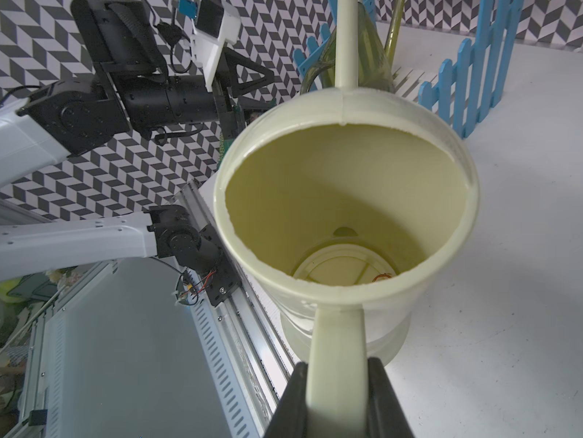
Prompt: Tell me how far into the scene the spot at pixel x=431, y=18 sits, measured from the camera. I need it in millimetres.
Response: Roughly 569 mm from the viewpoint.

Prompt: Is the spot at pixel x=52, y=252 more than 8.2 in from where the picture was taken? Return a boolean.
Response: true

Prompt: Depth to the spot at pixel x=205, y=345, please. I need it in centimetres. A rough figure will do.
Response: Estimated at 44 cm.

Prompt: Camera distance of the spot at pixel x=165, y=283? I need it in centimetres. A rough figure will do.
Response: That's 57 cm.

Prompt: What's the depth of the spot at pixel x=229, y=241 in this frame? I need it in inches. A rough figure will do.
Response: It's about 4 in away.

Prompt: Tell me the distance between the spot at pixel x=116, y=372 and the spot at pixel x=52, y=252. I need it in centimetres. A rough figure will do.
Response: Approximately 27 cm.

